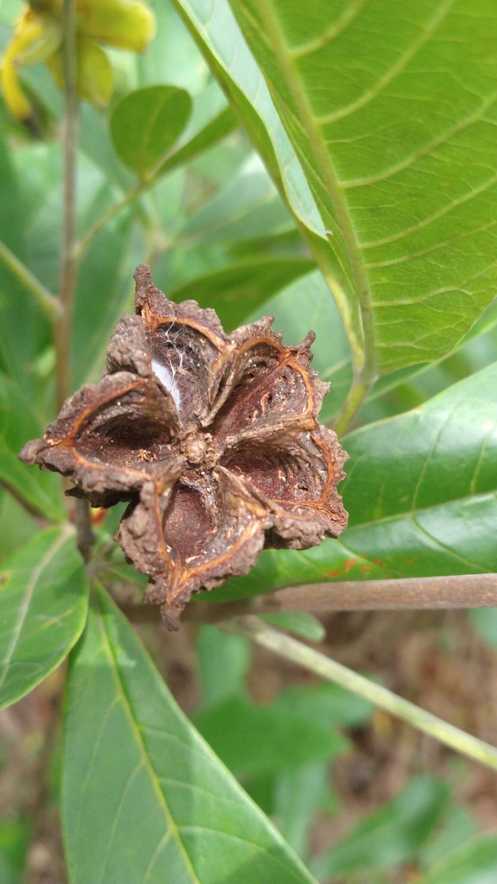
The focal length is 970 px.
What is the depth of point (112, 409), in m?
0.149
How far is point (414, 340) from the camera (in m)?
0.161
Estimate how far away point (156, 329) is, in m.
0.157
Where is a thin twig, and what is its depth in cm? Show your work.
Pixel: (110, 216)
Opposite edges: (75, 253), (146, 180)
Size in the image = √((146 - 75)² + (253 - 180)²) = 102 px
Physical size ≈ 2.3 cm
Depth = focal length · physical size / size in the image = 970 · 2.3 / 102 = 21.9 cm
